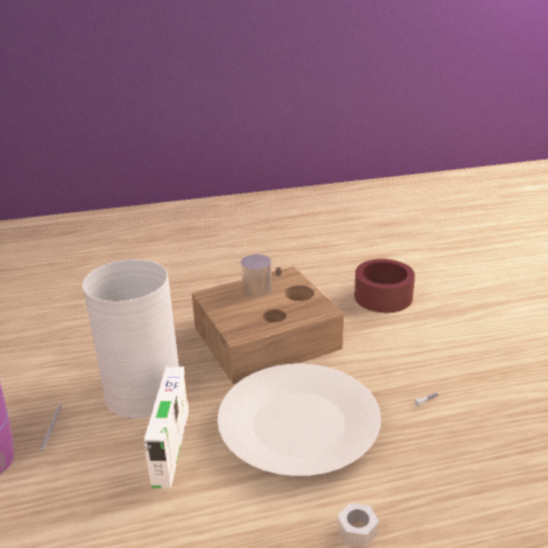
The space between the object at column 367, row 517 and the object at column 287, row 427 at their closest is 50 millimeters.
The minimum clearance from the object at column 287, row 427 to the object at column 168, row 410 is 44 millimeters.
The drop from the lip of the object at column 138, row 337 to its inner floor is 177 millimeters.
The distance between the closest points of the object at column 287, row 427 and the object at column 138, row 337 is 71 millimeters.
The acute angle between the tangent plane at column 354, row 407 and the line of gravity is 69 degrees.
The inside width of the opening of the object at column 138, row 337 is 104 millimeters.
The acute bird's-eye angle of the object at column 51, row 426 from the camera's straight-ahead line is 0 degrees.
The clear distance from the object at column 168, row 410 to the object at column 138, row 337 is 8 millimeters.
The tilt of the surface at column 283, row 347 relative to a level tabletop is 90 degrees.
